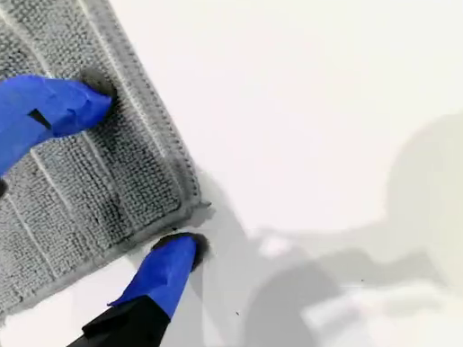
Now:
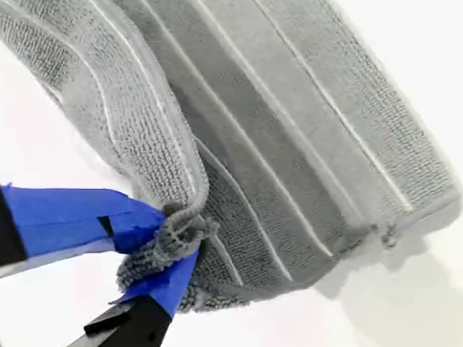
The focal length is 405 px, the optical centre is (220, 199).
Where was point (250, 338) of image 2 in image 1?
out of view
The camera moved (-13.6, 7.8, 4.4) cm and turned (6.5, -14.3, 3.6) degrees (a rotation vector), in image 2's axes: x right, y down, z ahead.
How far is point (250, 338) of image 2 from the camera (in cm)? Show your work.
Same point in image 1: out of view, so can't triangulate
Depth by eye ≈ 22.9 cm
